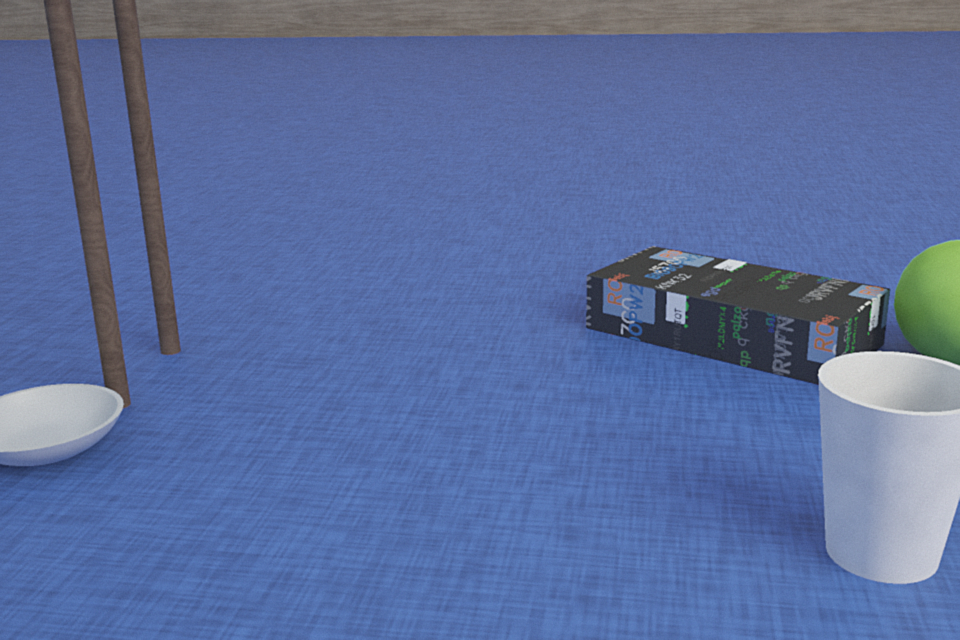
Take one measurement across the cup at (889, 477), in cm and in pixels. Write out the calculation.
True span ≈ 10.0 cm
Edge pixels: (889, 352), (889, 582)
Apparent span = 582 − 352 = 230 px
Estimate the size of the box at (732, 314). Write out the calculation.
True span ≈ 19.8 cm
Edge pixels: (587, 288), (883, 341)
Apparent span = √((883 − 587)² + (341 − 288)²) = 301 px
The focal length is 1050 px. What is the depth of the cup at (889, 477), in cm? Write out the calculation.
Depth = focal length × true span ÷ apparent span = 1050 × 10.0 ÷ 230 = 45.7 cm
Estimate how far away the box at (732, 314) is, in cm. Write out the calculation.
Depth = focal length × true span ÷ apparent span = 1050 × 19.8 ÷ 301 = 69.1 cm
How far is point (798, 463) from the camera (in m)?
0.545
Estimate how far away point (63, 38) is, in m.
0.557
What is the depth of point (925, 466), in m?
0.416
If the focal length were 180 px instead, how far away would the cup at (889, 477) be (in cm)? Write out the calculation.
Depth = focal length × true span ÷ apparent span = 180 × 10.0 ÷ 230 = 7.8 cm
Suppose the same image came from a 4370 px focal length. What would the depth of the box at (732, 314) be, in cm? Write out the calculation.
Depth = focal length × true span ÷ apparent span = 4370 × 19.8 ÷ 301 = 287.5 cm
